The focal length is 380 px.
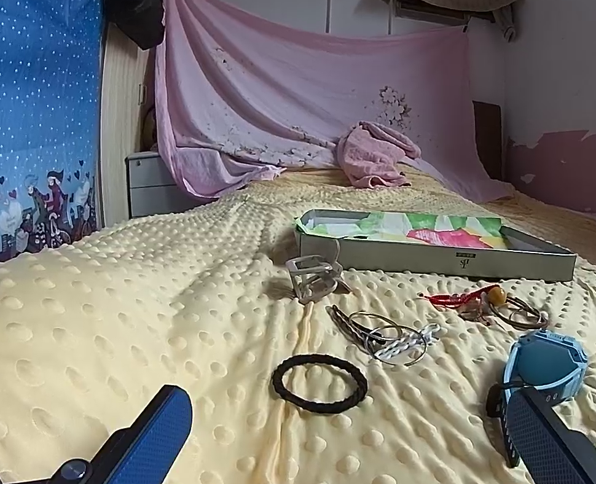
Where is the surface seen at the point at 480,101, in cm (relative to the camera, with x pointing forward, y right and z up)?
(186.6, 100.1, 83.1)

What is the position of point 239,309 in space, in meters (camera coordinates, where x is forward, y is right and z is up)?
(0.289, -0.046, -0.052)

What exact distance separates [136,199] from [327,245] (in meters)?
1.40

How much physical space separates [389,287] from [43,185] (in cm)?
95.7

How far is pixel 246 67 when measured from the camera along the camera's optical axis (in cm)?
177.3

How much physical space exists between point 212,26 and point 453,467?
6.859ft

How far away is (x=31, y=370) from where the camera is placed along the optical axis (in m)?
0.11

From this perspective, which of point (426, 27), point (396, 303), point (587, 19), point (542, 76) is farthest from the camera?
point (426, 27)

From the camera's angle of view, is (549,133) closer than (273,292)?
No

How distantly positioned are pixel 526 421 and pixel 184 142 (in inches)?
64.98

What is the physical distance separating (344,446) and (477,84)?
219.4 cm

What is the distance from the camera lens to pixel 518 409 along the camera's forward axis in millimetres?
86

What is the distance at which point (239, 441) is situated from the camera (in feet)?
0.58

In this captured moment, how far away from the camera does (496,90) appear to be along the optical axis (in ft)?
6.06

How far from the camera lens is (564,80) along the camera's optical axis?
51.46 inches

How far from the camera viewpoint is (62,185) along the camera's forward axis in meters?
0.95

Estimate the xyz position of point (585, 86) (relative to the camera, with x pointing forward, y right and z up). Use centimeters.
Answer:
(117.0, 117.8, 71.4)

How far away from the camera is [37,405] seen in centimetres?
9.8

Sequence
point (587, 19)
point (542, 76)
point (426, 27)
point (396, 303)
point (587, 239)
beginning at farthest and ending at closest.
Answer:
point (426, 27) → point (542, 76) → point (587, 19) → point (587, 239) → point (396, 303)

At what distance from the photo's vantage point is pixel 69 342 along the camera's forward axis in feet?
0.44

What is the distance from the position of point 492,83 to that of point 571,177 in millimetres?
815

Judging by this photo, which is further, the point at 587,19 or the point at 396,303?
the point at 587,19

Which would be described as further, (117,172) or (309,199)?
(117,172)
